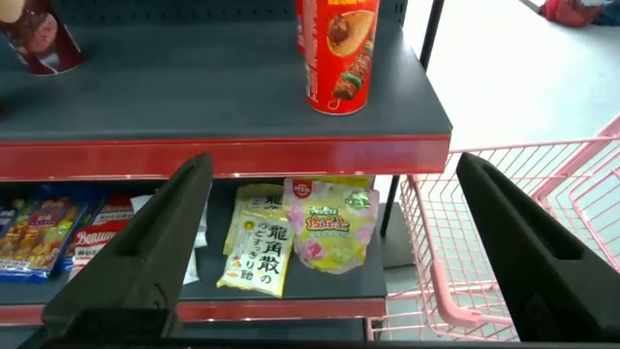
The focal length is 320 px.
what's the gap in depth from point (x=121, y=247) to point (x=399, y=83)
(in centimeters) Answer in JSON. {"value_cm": 28.9}
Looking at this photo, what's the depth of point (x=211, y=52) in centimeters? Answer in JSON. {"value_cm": 44.7}
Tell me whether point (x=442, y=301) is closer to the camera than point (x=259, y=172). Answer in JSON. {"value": false}
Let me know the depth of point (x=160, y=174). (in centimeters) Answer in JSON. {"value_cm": 32.3}
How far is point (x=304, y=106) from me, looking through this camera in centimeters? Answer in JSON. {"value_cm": 34.0}
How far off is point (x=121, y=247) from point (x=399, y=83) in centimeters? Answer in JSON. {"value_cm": 35.1}
